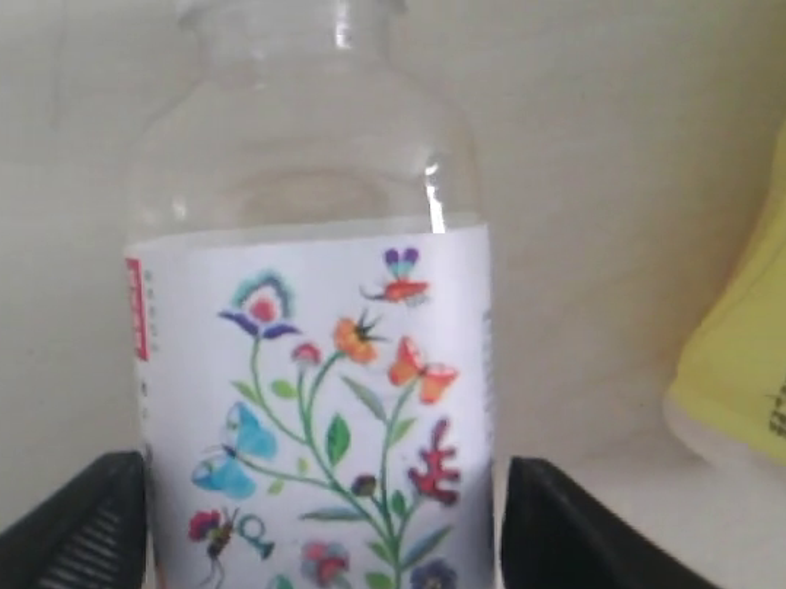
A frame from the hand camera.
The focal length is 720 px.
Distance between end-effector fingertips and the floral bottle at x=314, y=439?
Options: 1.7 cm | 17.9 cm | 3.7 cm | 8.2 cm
1.7 cm
